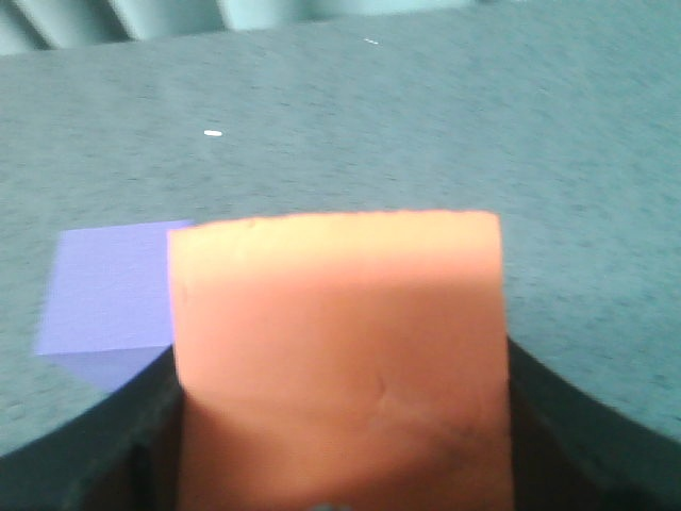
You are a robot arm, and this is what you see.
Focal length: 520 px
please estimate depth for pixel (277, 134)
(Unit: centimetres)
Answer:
34.3 cm.
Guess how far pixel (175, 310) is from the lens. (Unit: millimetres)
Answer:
87 mm.
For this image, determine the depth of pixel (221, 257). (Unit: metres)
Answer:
0.085 m.
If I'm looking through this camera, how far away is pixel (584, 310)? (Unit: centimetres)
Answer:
26.2 cm.
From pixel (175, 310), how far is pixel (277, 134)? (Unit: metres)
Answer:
0.268 m.
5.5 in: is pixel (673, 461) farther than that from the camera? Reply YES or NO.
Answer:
NO.
